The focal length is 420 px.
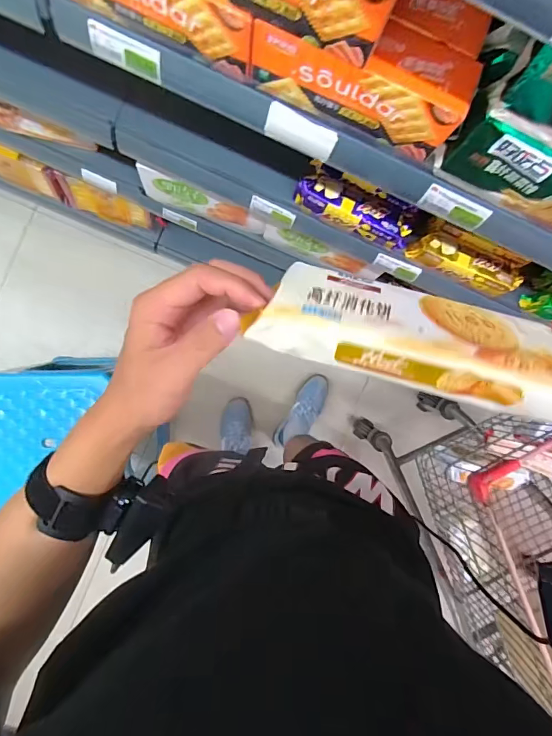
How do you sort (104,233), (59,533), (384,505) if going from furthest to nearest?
(104,233) > (384,505) > (59,533)

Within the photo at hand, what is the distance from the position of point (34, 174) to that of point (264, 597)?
1083mm

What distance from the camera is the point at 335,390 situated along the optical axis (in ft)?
4.507

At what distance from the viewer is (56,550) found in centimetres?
30.6

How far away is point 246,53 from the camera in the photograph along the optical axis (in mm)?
412

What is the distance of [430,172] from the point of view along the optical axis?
1.584 feet

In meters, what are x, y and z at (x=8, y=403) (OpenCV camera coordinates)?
(-0.525, 0.070, 0.830)

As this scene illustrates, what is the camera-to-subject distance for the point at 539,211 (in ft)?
1.538

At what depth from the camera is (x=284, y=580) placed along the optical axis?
0.439 metres

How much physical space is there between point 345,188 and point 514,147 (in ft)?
0.962

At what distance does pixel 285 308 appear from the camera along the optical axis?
0.809 feet

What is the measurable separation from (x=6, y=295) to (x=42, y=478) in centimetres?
116.5

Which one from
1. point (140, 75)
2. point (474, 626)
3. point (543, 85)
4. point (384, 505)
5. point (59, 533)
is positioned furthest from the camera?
point (474, 626)

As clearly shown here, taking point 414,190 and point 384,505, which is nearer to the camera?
point 414,190

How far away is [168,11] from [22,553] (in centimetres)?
47.9

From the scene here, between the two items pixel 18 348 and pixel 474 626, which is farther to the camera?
pixel 18 348

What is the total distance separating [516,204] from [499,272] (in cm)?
22.9

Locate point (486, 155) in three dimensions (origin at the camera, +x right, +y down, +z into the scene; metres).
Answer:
(0.213, -0.214, 0.426)

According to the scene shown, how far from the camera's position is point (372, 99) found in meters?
0.415

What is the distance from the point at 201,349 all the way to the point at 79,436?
0.114 m

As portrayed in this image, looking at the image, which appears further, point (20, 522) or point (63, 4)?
point (63, 4)

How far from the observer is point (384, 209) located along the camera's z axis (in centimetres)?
67.3

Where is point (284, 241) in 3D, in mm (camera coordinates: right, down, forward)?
(17, -264, 881)
